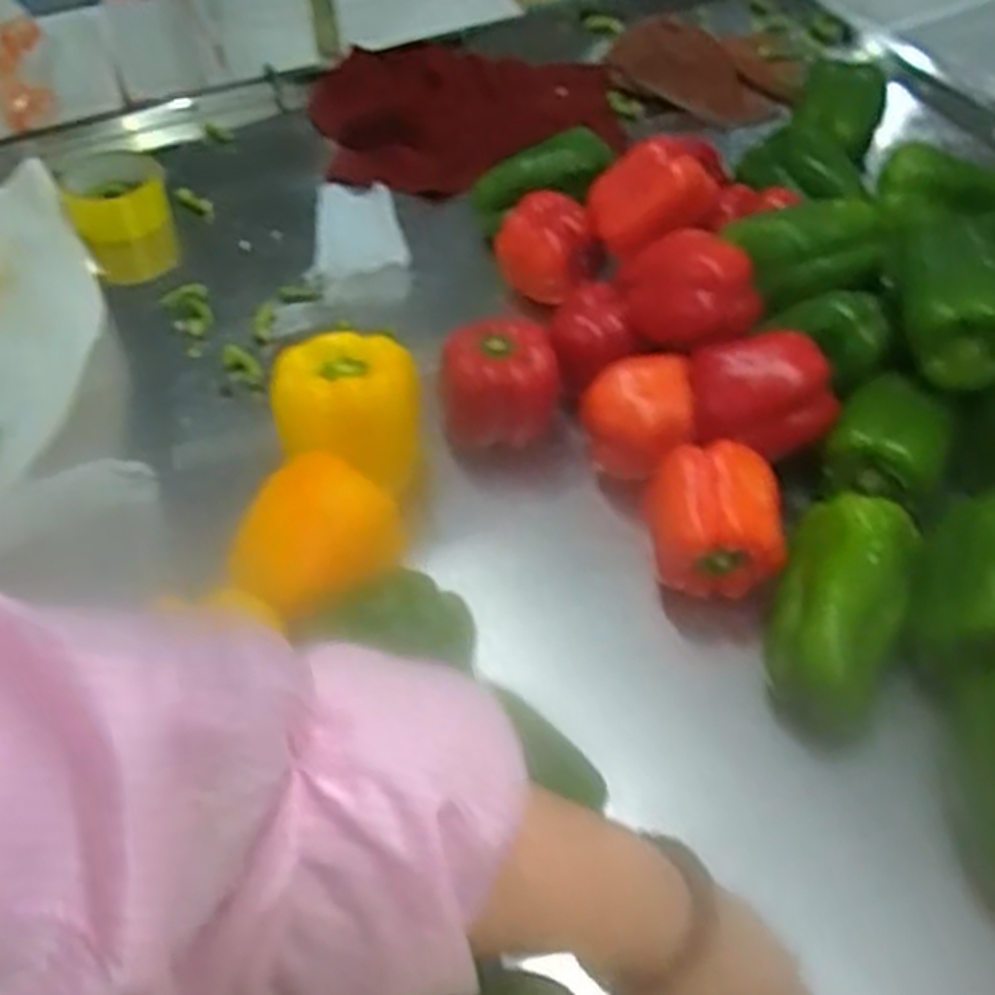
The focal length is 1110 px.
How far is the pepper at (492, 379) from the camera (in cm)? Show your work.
Edges: (500, 317), (500, 455)
True size ≈ 9.8 cm
Size in the image = 455 - 317 = 138 px
Distance = focal length × true size / size in the image = 1110 × 9.8 / 138 = 78.8 cm
